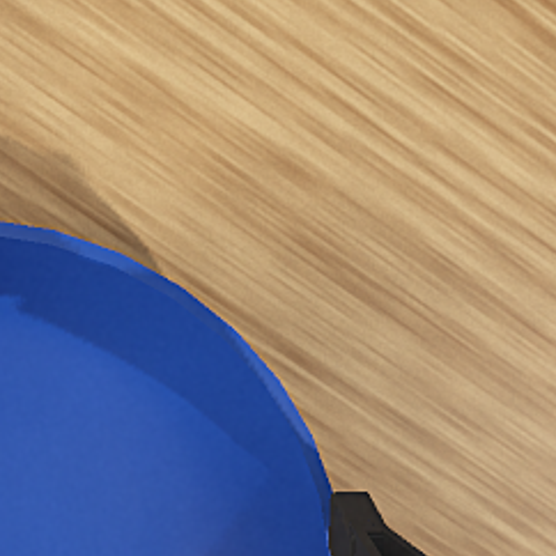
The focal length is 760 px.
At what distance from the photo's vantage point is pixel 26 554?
19.7 cm

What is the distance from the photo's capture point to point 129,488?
0.644 feet

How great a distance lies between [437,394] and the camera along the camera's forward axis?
0.205 m

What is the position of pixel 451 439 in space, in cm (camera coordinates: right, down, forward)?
(4.3, 4.2, 20.8)

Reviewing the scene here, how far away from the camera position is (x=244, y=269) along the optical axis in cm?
19.2

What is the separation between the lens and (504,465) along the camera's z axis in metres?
0.212

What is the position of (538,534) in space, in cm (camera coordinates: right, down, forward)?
(6.7, 6.7, 21.7)

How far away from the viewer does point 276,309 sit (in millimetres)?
195

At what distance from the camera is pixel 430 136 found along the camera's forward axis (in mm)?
191

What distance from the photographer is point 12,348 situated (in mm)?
184
